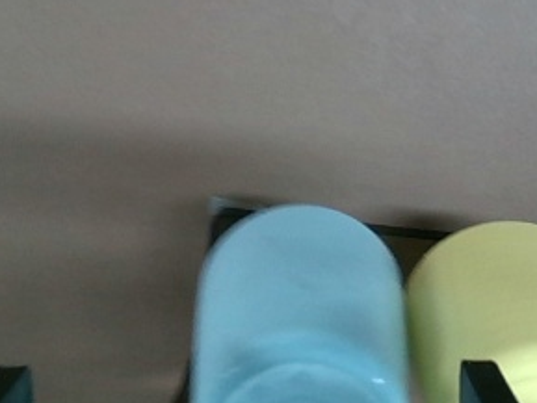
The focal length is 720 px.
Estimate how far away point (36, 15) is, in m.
0.339
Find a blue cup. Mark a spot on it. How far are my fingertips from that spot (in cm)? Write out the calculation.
Where the fingertips would meet: at (250, 376), depth: about 16.4 cm
Blue cup: at (303, 363), depth: about 18.1 cm
Ahead = object depth - fingertip depth = 18.1 - 16.4 = 1.7 cm
Right of the fingertips: about 1.2 cm
Down from the fingertips: about 0.3 cm
Distance = sqrt(ahead^2 + right^2 + down^2) = sqrt(1.7^2 + 1.2^2 + 0.3^2) = 2.1 cm
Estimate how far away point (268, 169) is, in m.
0.345
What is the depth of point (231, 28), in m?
0.340
